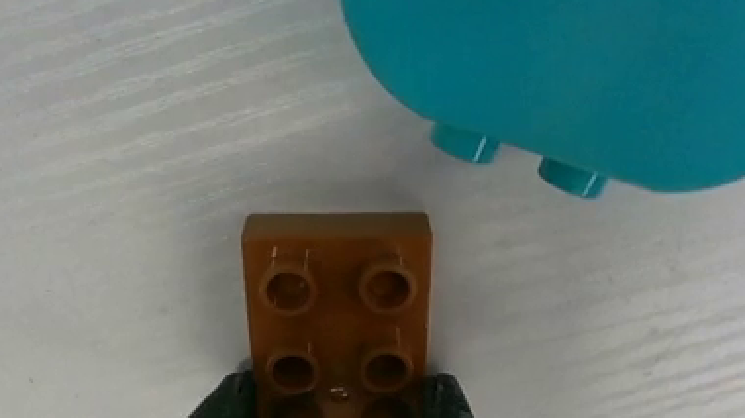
Of the orange-brown lego @ (336, 346) and the cyan rounded lego @ (606, 2), the one the claw is nearest to is the orange-brown lego.
